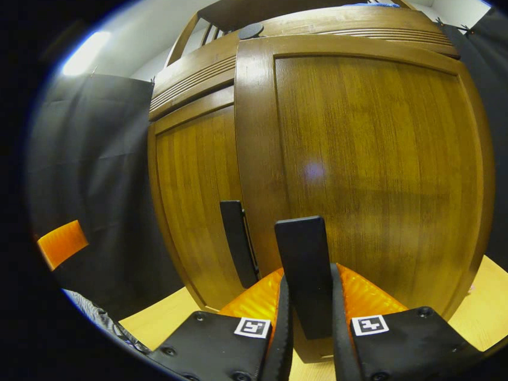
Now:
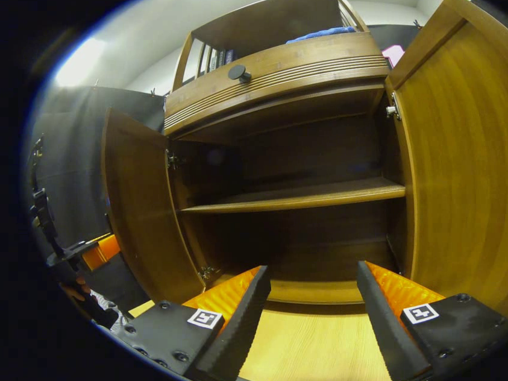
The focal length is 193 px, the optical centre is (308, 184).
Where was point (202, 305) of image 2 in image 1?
on the gripper
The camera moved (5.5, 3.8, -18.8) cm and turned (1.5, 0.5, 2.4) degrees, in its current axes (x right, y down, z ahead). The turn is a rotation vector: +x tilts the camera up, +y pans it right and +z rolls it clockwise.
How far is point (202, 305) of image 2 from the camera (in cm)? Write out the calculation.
Same point in image 1: it moves with the camera, so can't triangulate
Depth by eye ≈ 7.7 cm
